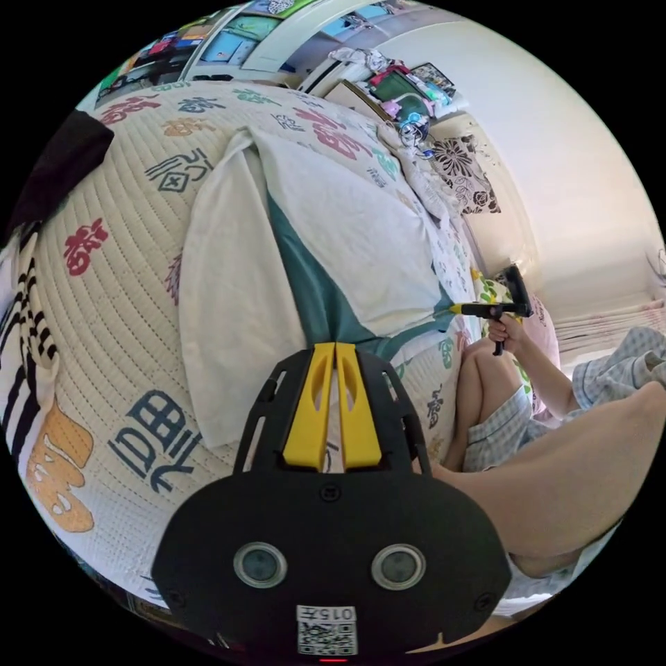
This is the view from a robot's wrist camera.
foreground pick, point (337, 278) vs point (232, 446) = point (232, 446)
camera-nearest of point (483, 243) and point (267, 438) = point (267, 438)
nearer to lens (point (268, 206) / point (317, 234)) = point (268, 206)
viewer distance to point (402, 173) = 51.7 cm
